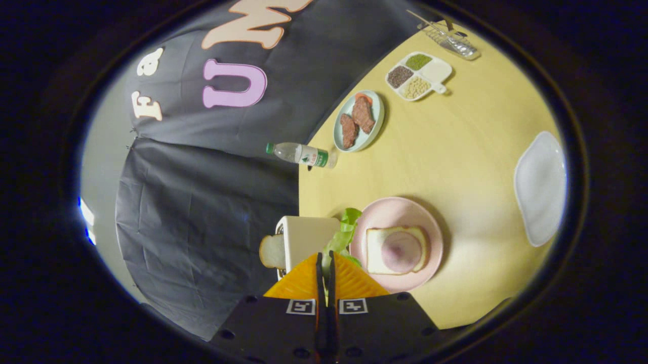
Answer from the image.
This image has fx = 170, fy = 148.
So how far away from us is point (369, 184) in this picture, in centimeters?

37.7 cm.

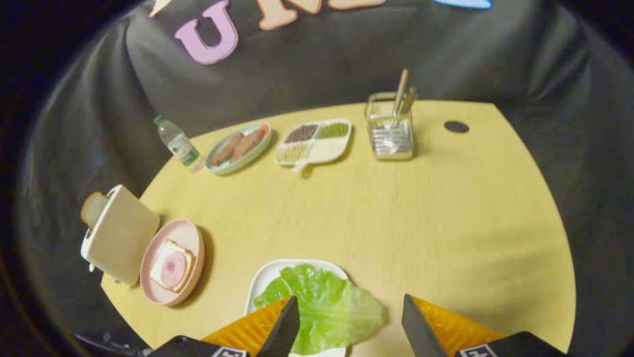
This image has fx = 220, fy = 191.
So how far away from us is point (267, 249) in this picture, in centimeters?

33.0 cm.

